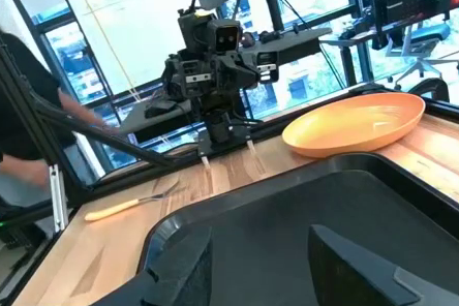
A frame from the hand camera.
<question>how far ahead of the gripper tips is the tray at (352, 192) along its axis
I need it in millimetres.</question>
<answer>Approximately 320 millimetres.</answer>
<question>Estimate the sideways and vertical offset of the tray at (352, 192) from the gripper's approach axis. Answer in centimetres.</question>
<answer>Move 14.9 centimetres right and 11.6 centimetres down.</answer>
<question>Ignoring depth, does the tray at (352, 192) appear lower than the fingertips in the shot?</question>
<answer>No.</answer>
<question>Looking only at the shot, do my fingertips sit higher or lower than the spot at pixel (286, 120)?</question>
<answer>In the shot, the fingertips appear lower than the spot at pixel (286, 120).</answer>
